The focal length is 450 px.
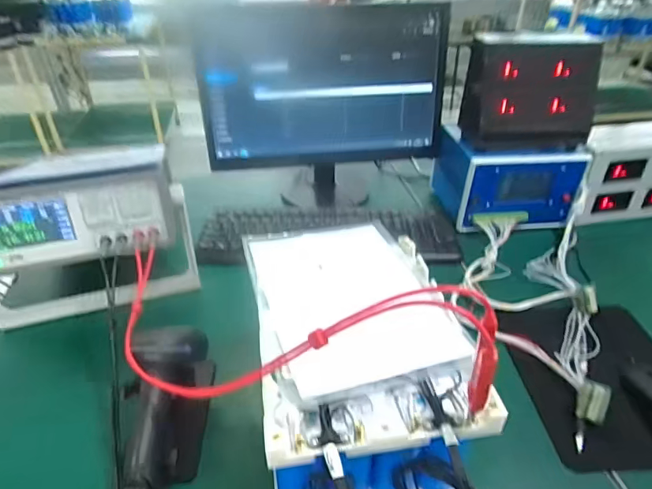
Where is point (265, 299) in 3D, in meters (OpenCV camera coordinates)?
(-0.057, 0.051, 0.418)

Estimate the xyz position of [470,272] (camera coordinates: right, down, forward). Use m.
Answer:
(0.218, 0.042, 0.673)

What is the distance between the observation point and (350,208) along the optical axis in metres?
0.825

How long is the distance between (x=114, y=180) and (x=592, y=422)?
61.3cm

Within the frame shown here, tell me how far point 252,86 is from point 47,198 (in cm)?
37.9

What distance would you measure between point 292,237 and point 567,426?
362 millimetres

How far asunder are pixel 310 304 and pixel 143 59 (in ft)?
8.087

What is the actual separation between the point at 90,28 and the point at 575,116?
7.913ft

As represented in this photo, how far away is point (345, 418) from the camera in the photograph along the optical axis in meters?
0.336

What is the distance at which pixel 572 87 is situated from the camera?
2.263 ft

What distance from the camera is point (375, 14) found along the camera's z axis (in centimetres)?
74.0

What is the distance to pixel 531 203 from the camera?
30.03 inches

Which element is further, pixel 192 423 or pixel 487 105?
pixel 487 105

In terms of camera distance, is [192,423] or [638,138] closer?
[192,423]

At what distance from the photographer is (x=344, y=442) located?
1.046 feet

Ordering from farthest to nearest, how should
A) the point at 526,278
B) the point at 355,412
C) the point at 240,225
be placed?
the point at 240,225
the point at 526,278
the point at 355,412

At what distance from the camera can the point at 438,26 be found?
763mm

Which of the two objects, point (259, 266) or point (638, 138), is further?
point (638, 138)

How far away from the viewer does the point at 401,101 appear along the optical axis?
815 mm

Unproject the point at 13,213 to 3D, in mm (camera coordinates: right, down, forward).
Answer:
(-374, -37, 532)

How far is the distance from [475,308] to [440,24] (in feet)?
1.598

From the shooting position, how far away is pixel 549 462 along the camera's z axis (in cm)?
45.8

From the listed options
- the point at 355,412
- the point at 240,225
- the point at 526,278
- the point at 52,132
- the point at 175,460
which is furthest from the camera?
the point at 52,132
